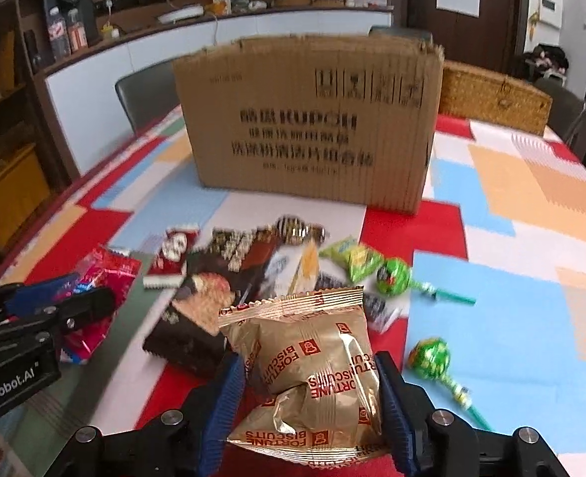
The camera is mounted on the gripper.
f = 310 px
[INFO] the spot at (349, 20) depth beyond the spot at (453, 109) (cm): 106.9
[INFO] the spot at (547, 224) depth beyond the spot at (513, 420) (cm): 13.0
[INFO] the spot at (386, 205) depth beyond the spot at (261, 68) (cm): 5.5
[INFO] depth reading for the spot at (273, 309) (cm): 11.7
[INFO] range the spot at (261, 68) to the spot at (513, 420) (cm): 30.3
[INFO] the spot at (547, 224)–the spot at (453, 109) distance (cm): 31.9
